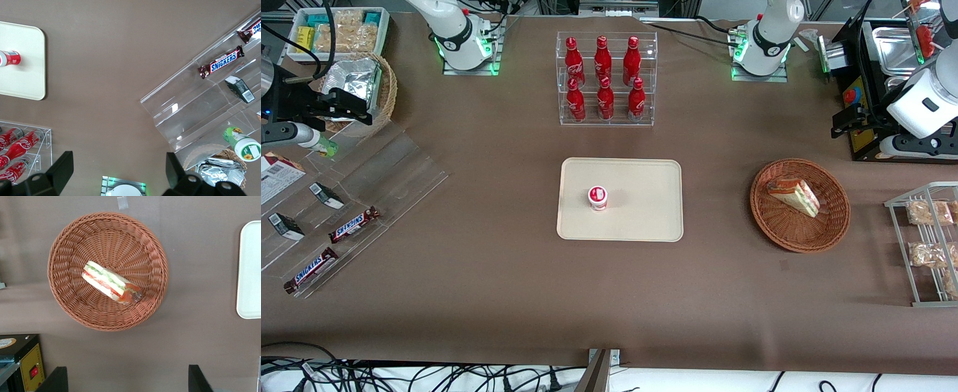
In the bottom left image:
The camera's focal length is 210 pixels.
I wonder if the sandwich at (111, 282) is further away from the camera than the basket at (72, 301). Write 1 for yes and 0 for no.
0
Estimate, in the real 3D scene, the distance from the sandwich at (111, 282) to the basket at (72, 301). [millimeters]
149 millimeters.
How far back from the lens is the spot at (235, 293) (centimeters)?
55.3 centimeters.
